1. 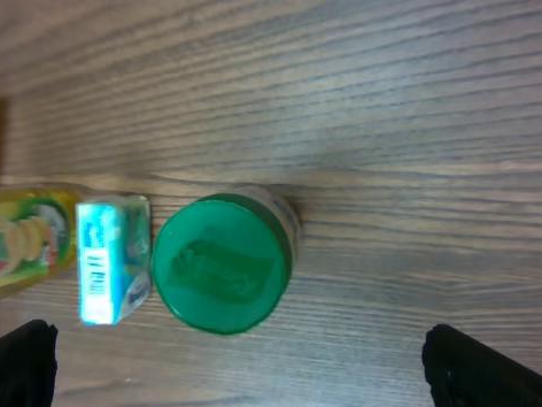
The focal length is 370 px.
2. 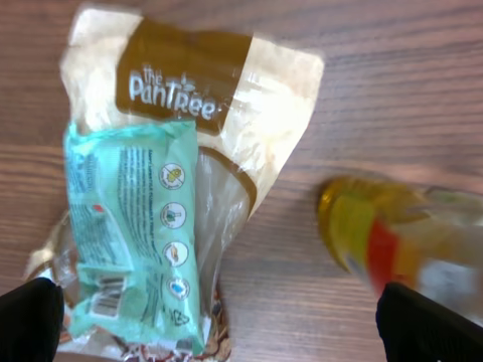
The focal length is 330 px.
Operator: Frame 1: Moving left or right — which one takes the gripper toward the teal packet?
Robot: left
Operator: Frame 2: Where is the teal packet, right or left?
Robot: left
